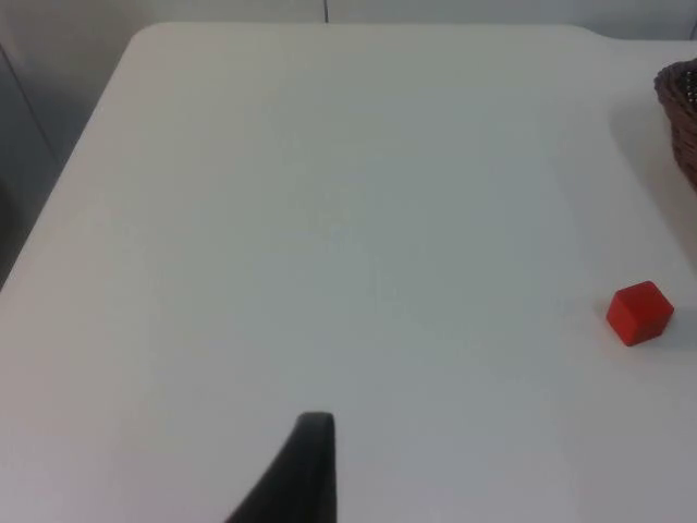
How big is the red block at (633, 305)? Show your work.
Physical span ≈ 3.9 cm
Edges: (622, 289), (656, 335)
Span in pixels = sqrt((656 - 622)^2 + (335 - 289)^2) = 57 px
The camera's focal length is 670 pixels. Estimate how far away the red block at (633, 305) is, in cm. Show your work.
Distance = focal length * physical span / span in pixels = 670 * 3.9 / 57 = 45.8 cm
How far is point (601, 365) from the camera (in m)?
0.456
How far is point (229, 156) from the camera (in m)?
0.606
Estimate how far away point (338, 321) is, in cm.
48.4
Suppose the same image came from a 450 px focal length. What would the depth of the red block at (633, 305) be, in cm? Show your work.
Distance = focal length * physical span / span in pixels = 450 * 3.9 / 57 = 30.8 cm
